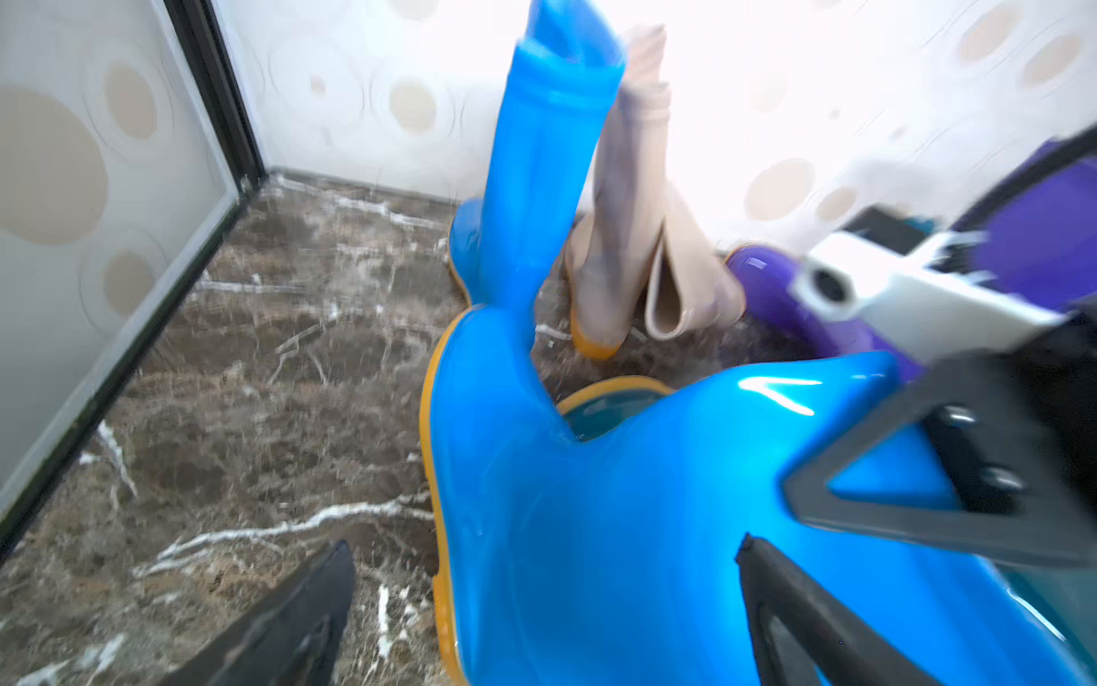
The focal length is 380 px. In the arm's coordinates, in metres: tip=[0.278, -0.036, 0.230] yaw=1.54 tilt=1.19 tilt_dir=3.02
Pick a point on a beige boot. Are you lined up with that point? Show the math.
Beige boot: pixel (615, 236)
Where the gripper would land if it went straight down: (467, 643)
Offset right in the picture ~ 0.078 m
Offset up in the picture ~ 0.251 m
Picture right, in the arm's axes = (cos(yaw), sin(yaw)) = (cos(1.54), sin(1.54)) = (0.031, 1.000)
Picture up, in the arm's axes = (-sin(yaw), cos(yaw)) = (-1.000, 0.031)
Move = offset right * picture right + offset up * picture up = 0.078 * (0.031, 1.000) + 0.251 * (-1.000, 0.031) = (-0.249, 0.086) m
Goal = tip + move = (0.278, -0.036) + (-0.249, 0.086) = (0.029, 0.050) m
Distance to move = sqrt((-0.249)**2 + 0.086**2) = 0.263 m
Lined up (within 0.02 m)? 0.263 >= 0.02, so no
